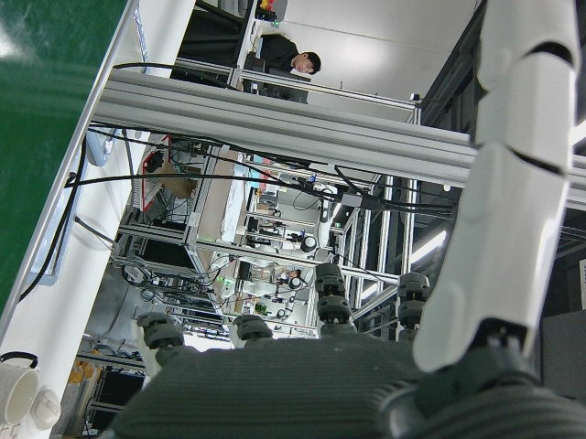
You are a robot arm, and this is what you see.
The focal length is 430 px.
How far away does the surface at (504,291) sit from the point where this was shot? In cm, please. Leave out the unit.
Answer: 8.0
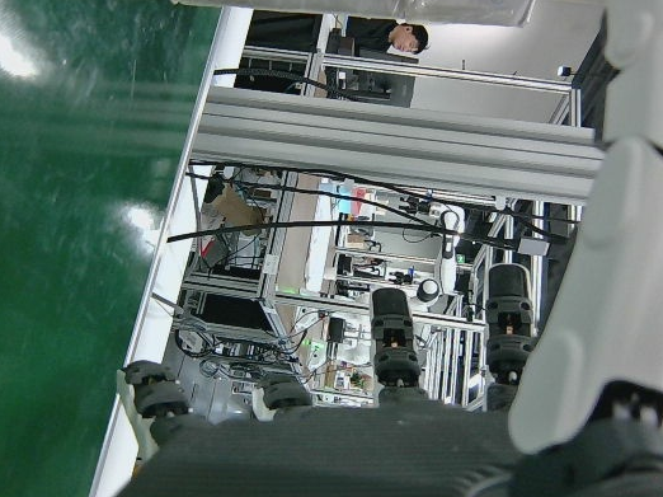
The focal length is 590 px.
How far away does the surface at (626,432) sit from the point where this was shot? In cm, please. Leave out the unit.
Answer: 7.7
